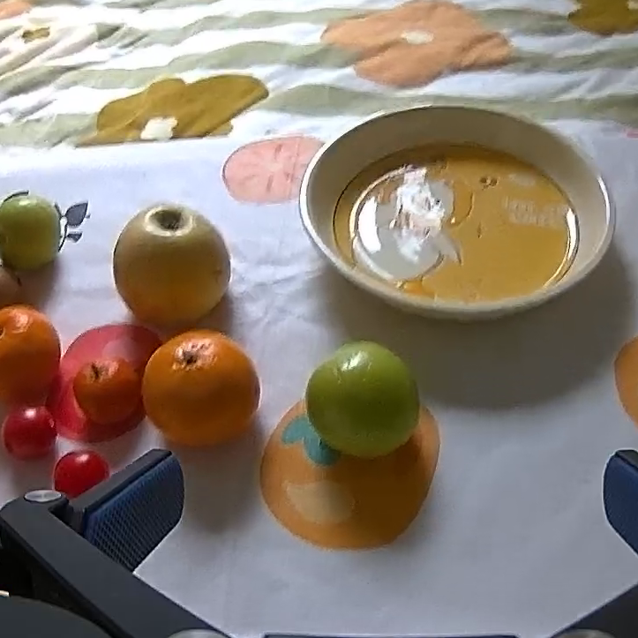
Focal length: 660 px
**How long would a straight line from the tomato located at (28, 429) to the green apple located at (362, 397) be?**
Roughly 180 mm.

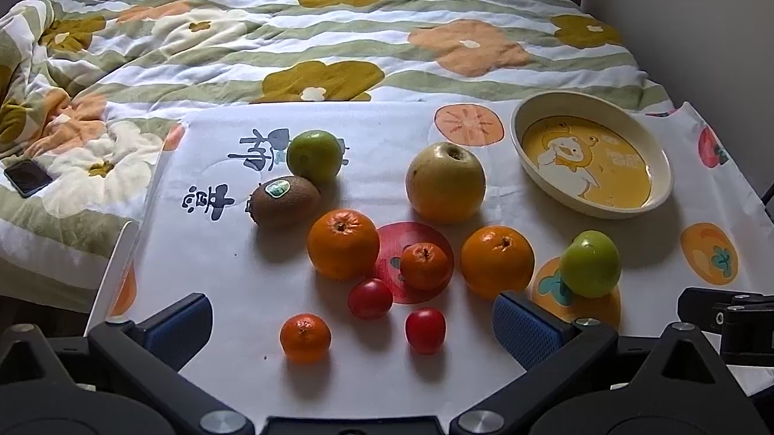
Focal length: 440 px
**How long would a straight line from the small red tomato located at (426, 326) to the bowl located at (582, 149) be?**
Roughly 294 mm.

